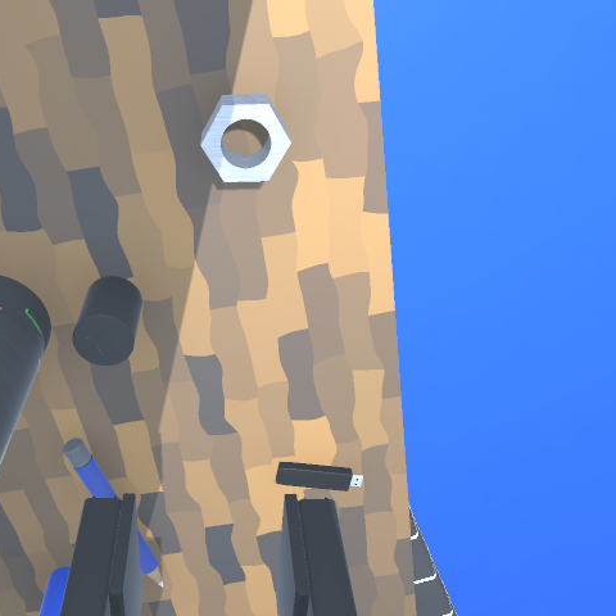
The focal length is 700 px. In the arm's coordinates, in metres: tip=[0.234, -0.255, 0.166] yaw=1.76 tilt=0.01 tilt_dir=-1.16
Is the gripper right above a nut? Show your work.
Nut: pixel (252, 162)
Spot straight below the gripper: (219, 140)
Error right in the image ≈ 0.014 m
Error up in the image ≈ -0.012 m
Image right, in the arm's axes = (cos(yaw), sin(yaw)) = (cos(1.76), sin(1.76)) = (-0.188, 0.982)
Image up, in the arm's axes = (-sin(yaw), cos(yaw)) = (-0.982, -0.188)
Move = error right × image right + error up × image up = 0.014 × (-0.188, 0.982) + (-0.012) × (-0.982, -0.188) = (0.009, 0.016) m
Goal = tip + move = (0.234, -0.255) + (0.009, 0.016) = (0.243, -0.239) m
Length of the move = √(0.009² + 0.016²) = 0.018 m
Lined up (within 0.02 m)? 0.018 < 0.02, so yes
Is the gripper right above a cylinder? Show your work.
Cylinder: pixel (108, 321)
Spot straight below the gripper: (219, 140)
Error right in the image ≈ -0.048 m
Error up in the image ≈ -0.075 m
Image right, in the arm's axes = (cos(yaw), sin(yaw)) = (cos(1.76), sin(1.76)) = (-0.188, 0.982)
Image up, in the arm's axes = (-sin(yaw), cos(yaw)) = (-0.982, -0.188)
Move = error right × image right + error up × image up = -0.048 × (-0.188, 0.982) + (-0.075) × (-0.982, -0.188) = (0.083, -0.033) m
Goal = tip + move = (0.234, -0.255) + (0.083, -0.033) = (0.317, -0.288) m
Length of the move = √(0.083² + (-0.033)²) = 0.089 m
Lined up (within 0.02 m)? 0.089 ≥ 0.02, so no
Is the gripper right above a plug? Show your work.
Plug: pixel (317, 476)
Spot straight below the gripper: (219, 140)
Error right in the image ≈ 0.057 m
Error up in the image ≈ -0.196 m
Image right, in the arm's axes = (cos(yaw), sin(yaw)) = (cos(1.76), sin(1.76)) = (-0.188, 0.982)
Image up, in the arm's axes = (-sin(yaw), cos(yaw)) = (-0.982, -0.188)
Move = error right × image right + error up × image up = 0.057 × (-0.188, 0.982) + (-0.196) × (-0.982, -0.188) = (0.182, 0.093) m
Goal = tip + move = (0.234, -0.255) + (0.182, 0.093) = (0.416, -0.162) m
Length of the move = √(0.182² + 0.093²) = 0.204 m
Lined up (within 0.02 m)? 0.204 ≥ 0.02, so no
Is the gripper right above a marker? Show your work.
Marker: pixel (104, 489)
Spot straight below the gripper: (219, 140)
Error right in the image ≈ -0.063 m
Error up in the image ≈ -0.204 m
Image right, in the arm's axes = (cos(yaw), sin(yaw)) = (cos(1.76), sin(1.76)) = (-0.188, 0.982)
Image up, in the arm's axes = (-sin(yaw), cos(yaw)) = (-0.982, -0.188)
Move = error right × image right + error up × image up = -0.063 × (-0.188, 0.982) + (-0.204) × (-0.982, -0.188) = (0.212, -0.024) m
Goal = tip + move = (0.234, -0.255) + (0.212, -0.024) = (0.446, -0.279) m
Length of the move = √(0.212² + (-0.024)²) = 0.213 m
Lined up (within 0.02 m)? 0.213 ≥ 0.02, so no
